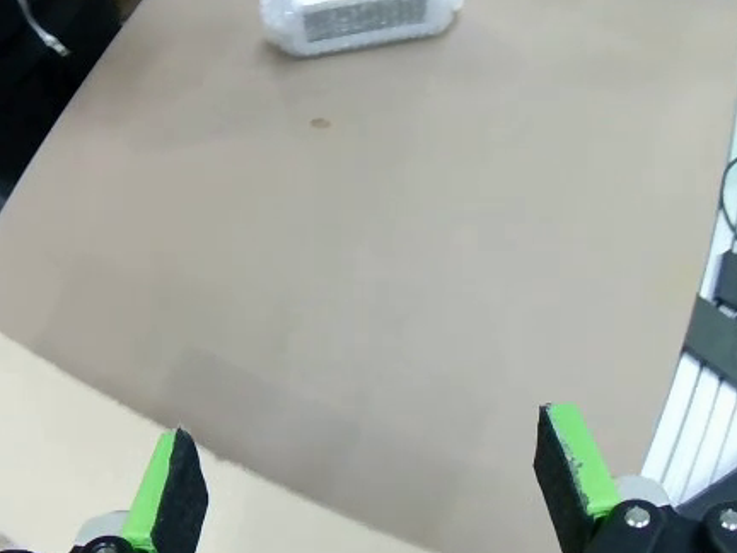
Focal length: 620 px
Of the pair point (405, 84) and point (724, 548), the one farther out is point (405, 84).
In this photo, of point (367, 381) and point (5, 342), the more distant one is point (367, 381).
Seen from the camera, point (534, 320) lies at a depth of 47.4 centimetres.
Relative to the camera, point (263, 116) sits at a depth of 52.5 centimetres.
